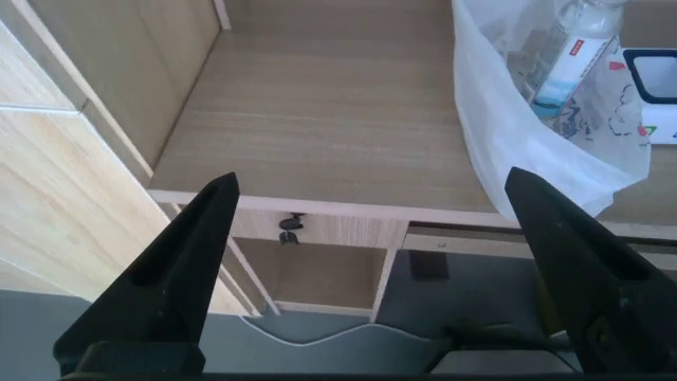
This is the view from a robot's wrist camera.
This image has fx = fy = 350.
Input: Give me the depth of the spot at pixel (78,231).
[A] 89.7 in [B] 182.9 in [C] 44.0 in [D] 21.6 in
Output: [D] 21.6 in
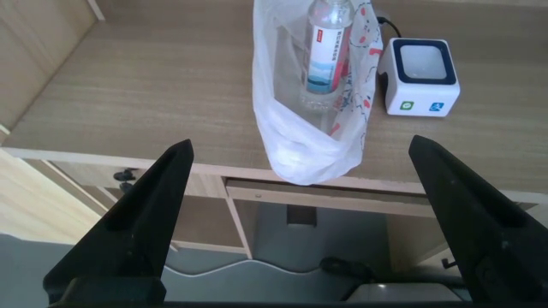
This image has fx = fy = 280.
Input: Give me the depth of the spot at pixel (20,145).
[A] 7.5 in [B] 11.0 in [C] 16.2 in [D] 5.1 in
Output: [C] 16.2 in
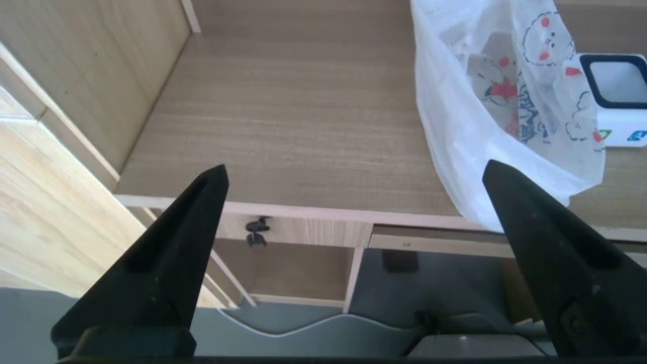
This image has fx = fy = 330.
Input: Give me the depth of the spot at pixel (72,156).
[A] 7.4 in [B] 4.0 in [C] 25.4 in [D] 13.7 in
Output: [D] 13.7 in
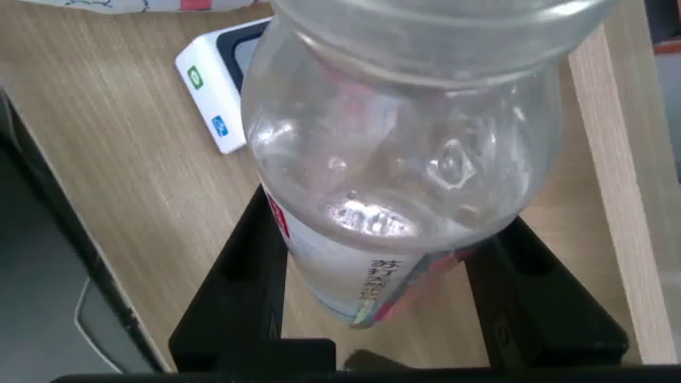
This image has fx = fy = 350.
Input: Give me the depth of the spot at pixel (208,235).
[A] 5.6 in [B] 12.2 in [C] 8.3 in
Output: [B] 12.2 in
